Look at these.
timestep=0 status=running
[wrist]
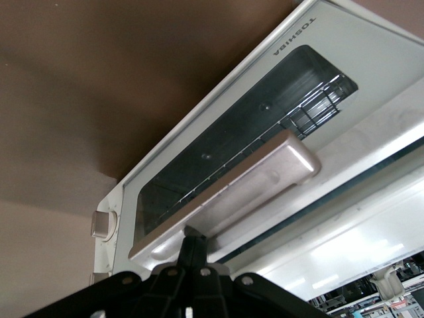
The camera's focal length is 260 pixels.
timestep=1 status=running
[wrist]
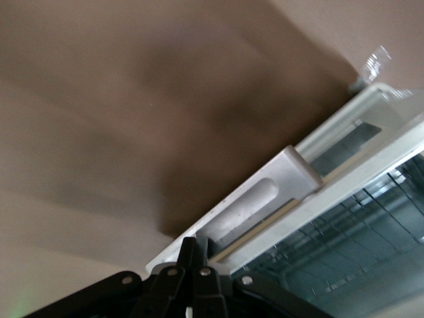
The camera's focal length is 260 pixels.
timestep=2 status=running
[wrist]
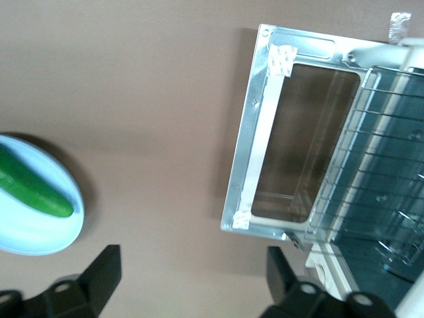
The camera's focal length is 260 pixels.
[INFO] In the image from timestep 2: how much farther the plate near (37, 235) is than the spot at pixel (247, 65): 13 cm
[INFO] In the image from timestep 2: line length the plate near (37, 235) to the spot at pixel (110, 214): 14 cm
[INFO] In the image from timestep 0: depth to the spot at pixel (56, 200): 36 cm
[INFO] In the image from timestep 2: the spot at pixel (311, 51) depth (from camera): 27 cm
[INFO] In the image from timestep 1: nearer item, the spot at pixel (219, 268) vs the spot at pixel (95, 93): the spot at pixel (219, 268)
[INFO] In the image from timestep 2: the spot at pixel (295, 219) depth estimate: 43 cm
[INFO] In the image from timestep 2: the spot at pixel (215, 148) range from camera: 37 cm
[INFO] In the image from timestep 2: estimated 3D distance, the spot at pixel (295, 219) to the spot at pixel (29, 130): 44 cm
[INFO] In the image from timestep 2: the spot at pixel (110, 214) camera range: 43 cm
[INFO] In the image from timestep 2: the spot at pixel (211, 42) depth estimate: 31 cm
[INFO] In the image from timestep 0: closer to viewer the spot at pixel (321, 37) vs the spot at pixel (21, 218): the spot at pixel (321, 37)
